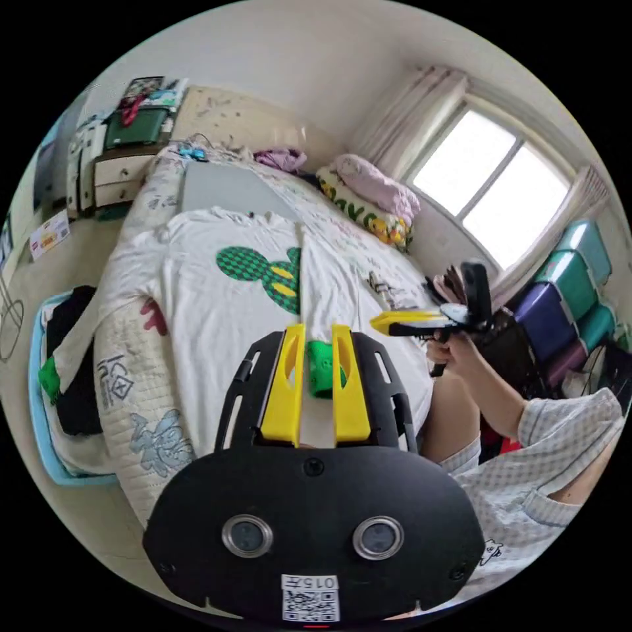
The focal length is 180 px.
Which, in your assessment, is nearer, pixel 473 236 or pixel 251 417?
pixel 251 417

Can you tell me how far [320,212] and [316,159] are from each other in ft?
4.983

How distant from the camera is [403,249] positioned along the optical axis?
1.627 m

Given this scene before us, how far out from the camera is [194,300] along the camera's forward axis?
27.3 centimetres

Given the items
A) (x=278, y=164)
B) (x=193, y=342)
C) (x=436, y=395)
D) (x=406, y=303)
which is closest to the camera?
(x=193, y=342)

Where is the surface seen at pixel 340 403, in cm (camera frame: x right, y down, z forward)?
(0.9, 3.4, 7.1)

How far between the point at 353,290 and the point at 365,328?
13.3cm

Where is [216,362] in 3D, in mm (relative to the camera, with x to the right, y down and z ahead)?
(-147, 58, 236)

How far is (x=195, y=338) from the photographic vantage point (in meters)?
0.239

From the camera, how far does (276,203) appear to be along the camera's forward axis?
74.4 cm

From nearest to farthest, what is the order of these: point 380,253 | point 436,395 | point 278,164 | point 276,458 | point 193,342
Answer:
point 276,458 → point 193,342 → point 436,395 → point 380,253 → point 278,164

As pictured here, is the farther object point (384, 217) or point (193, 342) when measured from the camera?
point (384, 217)

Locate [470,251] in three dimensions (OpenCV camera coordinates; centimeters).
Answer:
(146.5, -67.5, 134.4)

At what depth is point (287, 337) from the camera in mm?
108

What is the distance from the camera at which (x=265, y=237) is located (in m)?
0.504

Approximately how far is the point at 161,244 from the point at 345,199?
150.0 centimetres

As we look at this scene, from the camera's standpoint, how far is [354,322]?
0.452 metres

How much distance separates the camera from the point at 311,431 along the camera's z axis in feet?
0.794

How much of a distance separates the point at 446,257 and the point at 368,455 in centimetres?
205.4

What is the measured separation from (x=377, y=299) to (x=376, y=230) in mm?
992

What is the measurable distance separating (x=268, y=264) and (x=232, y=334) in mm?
221

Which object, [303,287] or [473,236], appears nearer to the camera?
[303,287]

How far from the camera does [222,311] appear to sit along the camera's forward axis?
0.290 m
